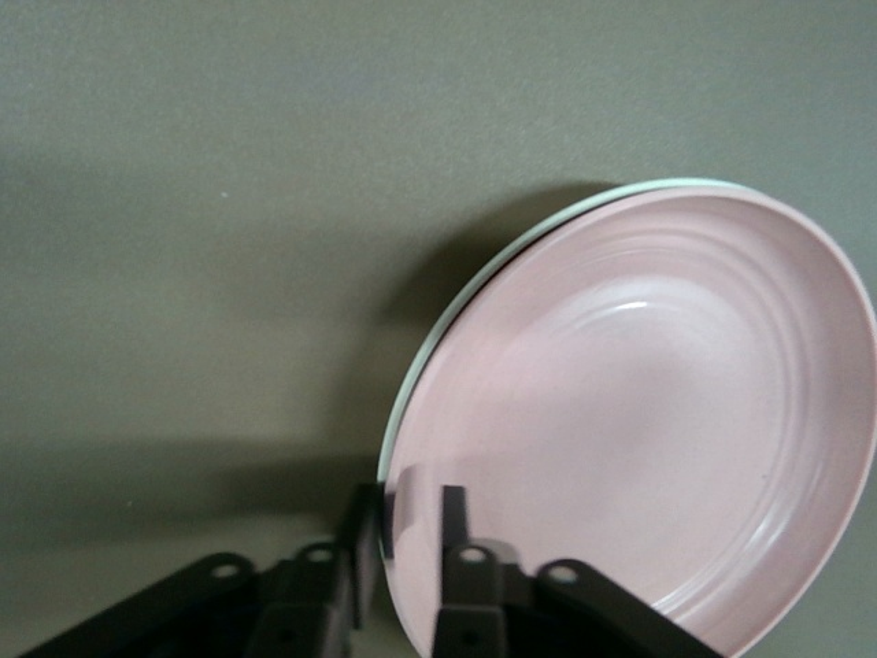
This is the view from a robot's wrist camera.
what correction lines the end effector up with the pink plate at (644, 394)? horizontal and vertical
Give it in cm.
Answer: right: 8.3 centimetres / up: 3.8 centimetres
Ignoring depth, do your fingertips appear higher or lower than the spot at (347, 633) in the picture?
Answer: higher
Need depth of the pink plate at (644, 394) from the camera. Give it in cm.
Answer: about 19.1 centimetres
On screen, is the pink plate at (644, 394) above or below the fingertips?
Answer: above
